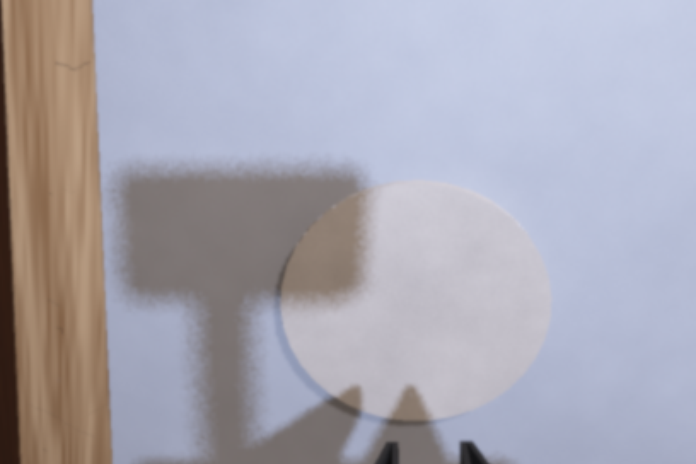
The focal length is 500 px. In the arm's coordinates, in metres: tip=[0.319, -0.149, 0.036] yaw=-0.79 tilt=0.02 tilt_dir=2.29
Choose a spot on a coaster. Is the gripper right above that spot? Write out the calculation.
Coaster: at (415, 301)
Spot straight below the gripper: (421, 334)
Offset right in the image ~ -0.001 m
Offset up in the image ~ 0.014 m
Image right, in the arm's axes = (cos(yaw), sin(yaw)) = (cos(-0.79), sin(-0.79)) = (0.704, -0.710)
Image up, in the arm's axes = (-sin(yaw), cos(yaw)) = (0.710, 0.704)
Move = offset right * image right + offset up * image up = -0.001 * (0.704, -0.710) + 0.014 * (0.710, 0.704) = (0.009, 0.011) m
Goal = tip + move = (0.319, -0.149) + (0.009, 0.011) = (0.328, -0.138) m
Distance to move = sqrt(0.009**2 + 0.011**2) = 0.014 m
Lined up (within 0.02 m)? 0.014 < 0.02, so yes
